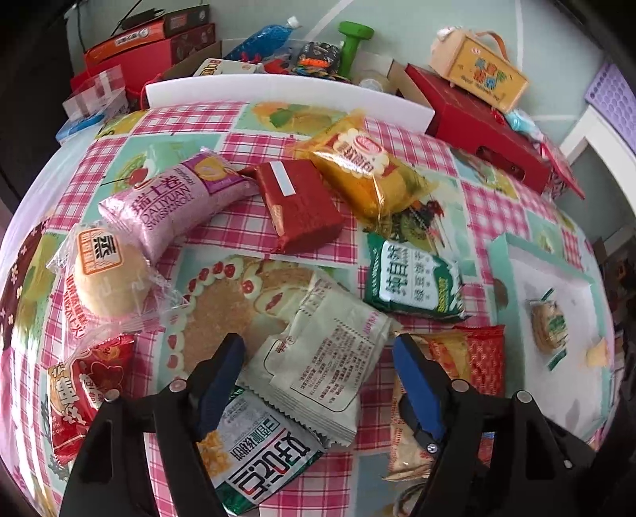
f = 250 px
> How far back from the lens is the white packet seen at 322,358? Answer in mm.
114 millimeters
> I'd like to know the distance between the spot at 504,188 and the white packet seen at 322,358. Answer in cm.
32.2 centimeters
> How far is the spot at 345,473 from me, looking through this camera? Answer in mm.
108 millimeters
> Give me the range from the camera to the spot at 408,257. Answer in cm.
14.9 centimeters
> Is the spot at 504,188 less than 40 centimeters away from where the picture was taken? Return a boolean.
True
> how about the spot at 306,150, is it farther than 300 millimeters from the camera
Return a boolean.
False
